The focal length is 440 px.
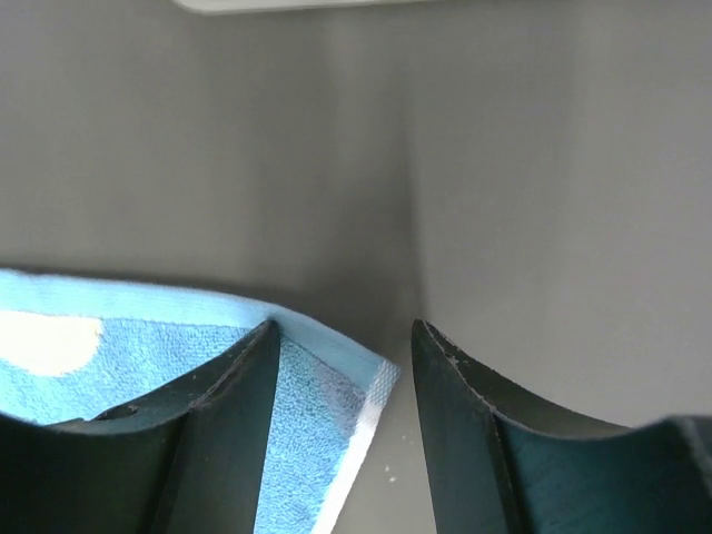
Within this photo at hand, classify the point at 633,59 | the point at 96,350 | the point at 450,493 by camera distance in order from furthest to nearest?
the point at 96,350 → the point at 633,59 → the point at 450,493

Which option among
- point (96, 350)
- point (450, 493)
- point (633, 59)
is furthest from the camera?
point (96, 350)

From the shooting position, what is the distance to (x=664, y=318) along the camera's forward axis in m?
0.150

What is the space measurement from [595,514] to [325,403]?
0.400ft

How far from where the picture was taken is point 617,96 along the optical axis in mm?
133

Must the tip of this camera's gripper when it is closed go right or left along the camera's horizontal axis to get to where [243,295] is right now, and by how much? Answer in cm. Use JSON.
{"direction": "left", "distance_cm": 3.5}

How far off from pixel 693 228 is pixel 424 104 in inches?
3.86

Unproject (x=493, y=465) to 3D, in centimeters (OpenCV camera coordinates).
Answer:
(2.1, 2.9, 6.6)

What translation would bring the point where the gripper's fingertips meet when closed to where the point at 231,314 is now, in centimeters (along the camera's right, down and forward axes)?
(-3.9, -0.5, 0.3)

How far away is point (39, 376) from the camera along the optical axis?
0.518 ft

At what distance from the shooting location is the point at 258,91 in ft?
0.441

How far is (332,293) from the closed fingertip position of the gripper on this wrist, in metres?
0.013

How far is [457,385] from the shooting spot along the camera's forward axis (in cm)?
9.0

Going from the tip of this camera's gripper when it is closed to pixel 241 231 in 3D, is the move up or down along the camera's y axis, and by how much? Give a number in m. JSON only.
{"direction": "up", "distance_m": 0.033}

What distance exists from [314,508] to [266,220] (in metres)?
0.114

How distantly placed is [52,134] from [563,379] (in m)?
0.192

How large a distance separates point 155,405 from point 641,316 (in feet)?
0.503

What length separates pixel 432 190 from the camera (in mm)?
141

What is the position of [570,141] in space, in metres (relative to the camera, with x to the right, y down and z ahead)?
(0.068, -0.041, 0.136)

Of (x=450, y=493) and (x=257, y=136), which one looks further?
(x=257, y=136)

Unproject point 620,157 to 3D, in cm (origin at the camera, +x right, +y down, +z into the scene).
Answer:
(8.4, -3.6, 13.7)

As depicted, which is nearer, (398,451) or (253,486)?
(253,486)

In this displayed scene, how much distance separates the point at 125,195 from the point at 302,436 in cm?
10.5

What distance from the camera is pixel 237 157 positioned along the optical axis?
139 millimetres

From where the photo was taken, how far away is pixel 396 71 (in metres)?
0.132

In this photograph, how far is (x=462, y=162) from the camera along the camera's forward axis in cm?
13.9
